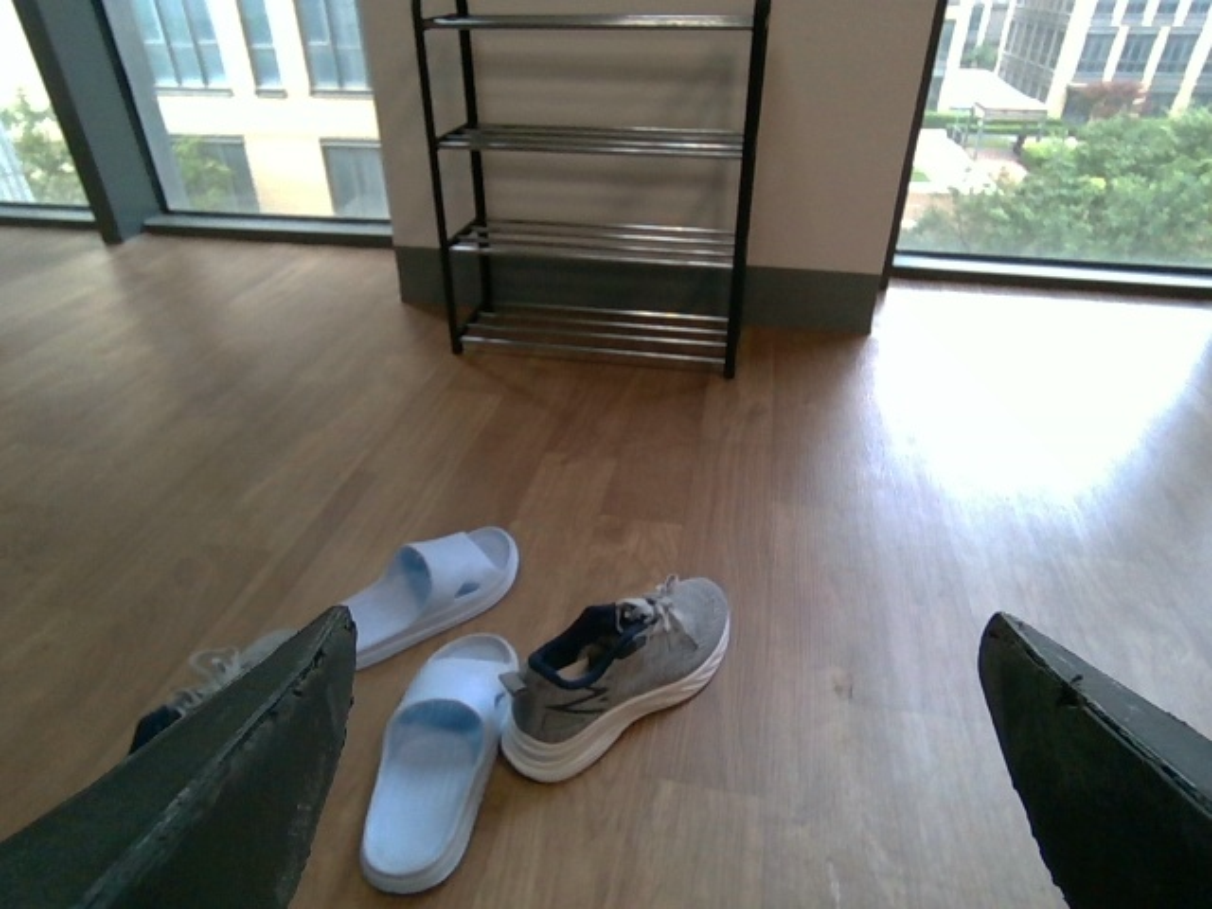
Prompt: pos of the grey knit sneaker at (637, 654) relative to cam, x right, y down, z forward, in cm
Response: [2.8, 17.0, 67.2]

